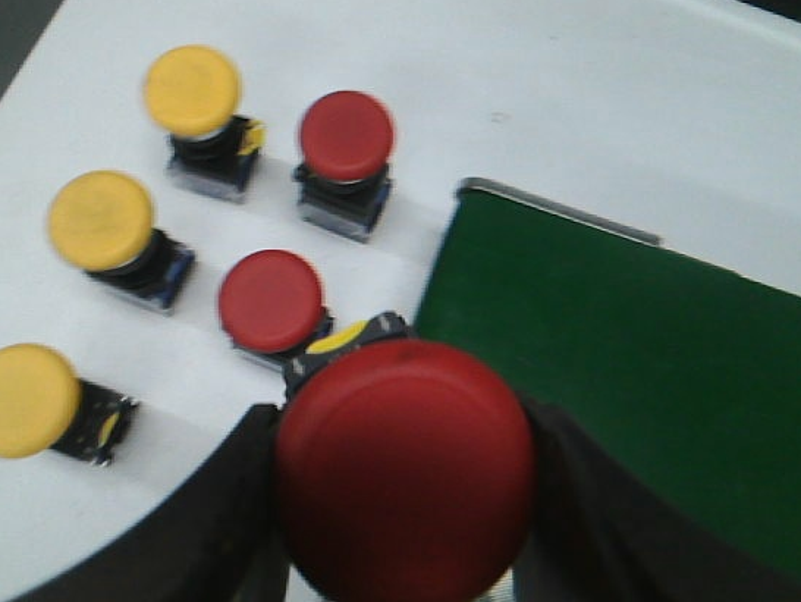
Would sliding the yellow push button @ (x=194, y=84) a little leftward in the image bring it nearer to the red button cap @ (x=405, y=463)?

no

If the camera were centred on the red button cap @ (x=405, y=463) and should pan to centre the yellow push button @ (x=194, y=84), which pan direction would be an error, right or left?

right

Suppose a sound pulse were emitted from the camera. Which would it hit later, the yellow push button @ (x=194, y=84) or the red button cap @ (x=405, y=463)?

the yellow push button

